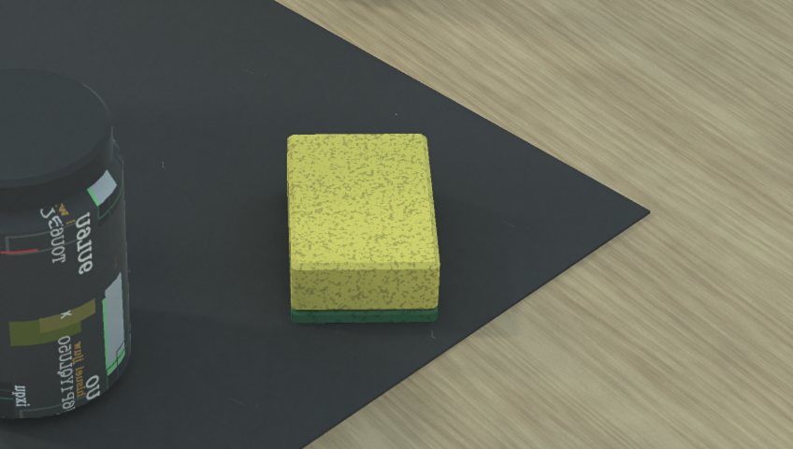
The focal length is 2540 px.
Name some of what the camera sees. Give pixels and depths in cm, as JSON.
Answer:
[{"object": "sponge", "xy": [361, 229], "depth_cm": 101.3}]

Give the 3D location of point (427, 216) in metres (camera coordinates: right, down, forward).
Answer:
(0.013, -0.003, 1.021)

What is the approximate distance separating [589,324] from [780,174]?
13.7 cm

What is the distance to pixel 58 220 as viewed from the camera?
906 mm

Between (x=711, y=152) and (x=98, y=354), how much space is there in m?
0.307

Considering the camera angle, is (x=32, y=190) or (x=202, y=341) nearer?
(x=32, y=190)

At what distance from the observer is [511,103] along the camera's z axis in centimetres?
114.0

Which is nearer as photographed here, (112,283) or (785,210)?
(112,283)

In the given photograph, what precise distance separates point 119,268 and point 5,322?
0.049m

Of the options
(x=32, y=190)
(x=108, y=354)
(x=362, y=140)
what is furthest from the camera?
(x=362, y=140)

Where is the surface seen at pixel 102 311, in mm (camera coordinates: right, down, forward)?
(-109, 32, 945)

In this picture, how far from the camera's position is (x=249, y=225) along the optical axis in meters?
1.062

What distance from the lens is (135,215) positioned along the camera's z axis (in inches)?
41.92

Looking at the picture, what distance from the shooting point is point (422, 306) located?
39.73 inches

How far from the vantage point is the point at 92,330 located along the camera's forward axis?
94.5 centimetres

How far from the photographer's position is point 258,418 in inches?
38.09

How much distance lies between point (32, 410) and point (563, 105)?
1.010 feet

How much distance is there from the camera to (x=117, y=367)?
0.970 m
